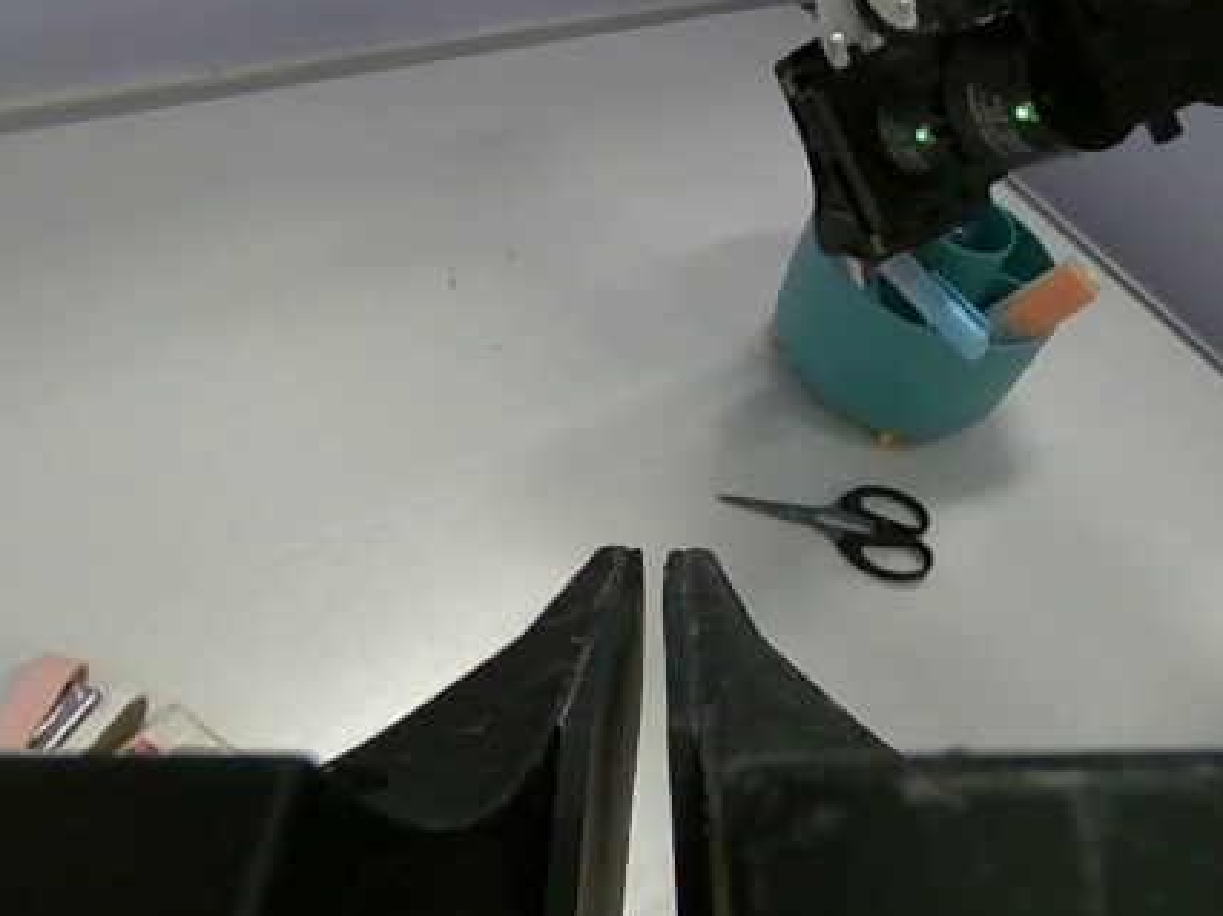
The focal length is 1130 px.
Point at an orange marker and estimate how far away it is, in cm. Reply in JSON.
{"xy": [1026, 314], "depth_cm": 58.3}
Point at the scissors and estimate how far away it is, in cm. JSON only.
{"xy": [862, 529], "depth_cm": 59.0}
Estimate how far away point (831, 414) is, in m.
0.64
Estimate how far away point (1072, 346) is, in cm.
75.5
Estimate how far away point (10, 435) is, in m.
0.48
